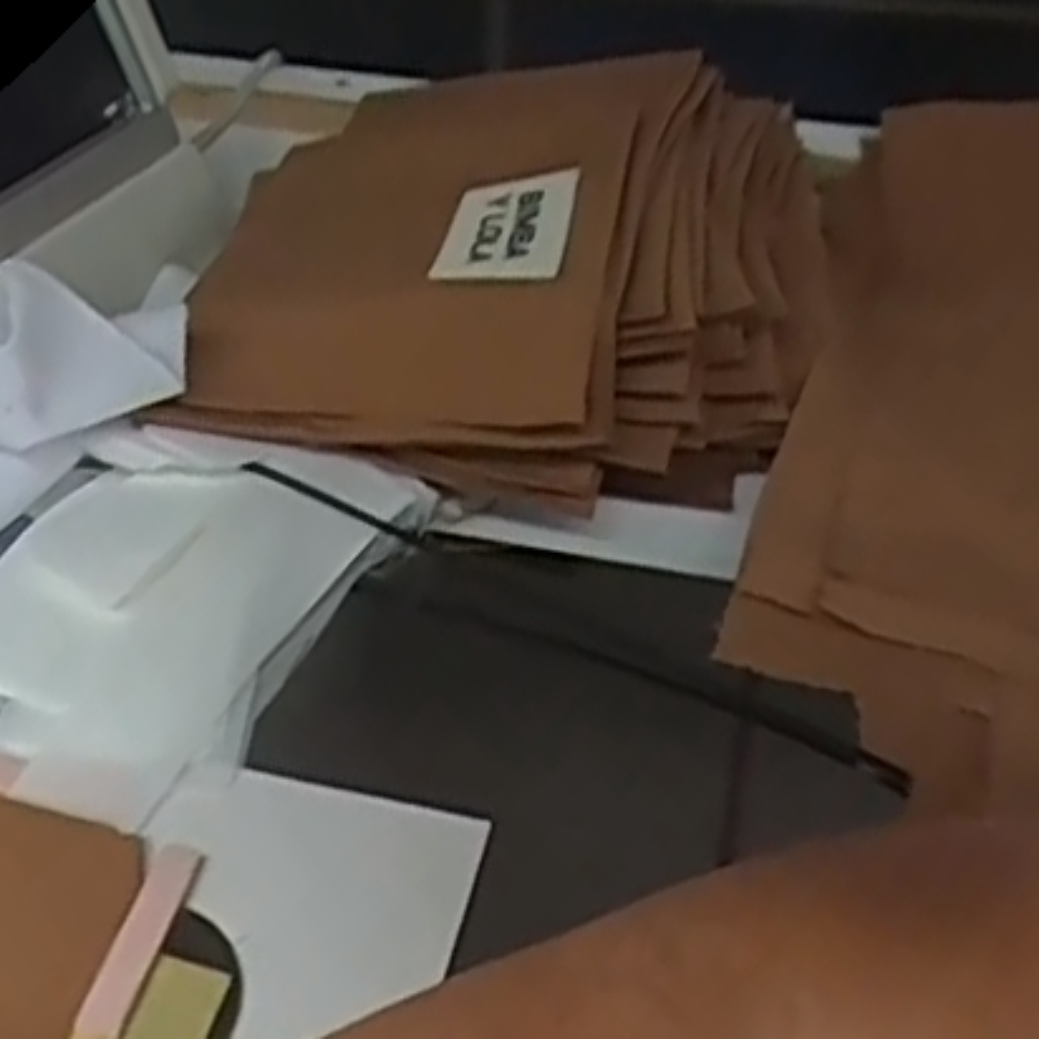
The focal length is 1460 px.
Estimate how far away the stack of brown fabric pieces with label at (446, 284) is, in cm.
49.5
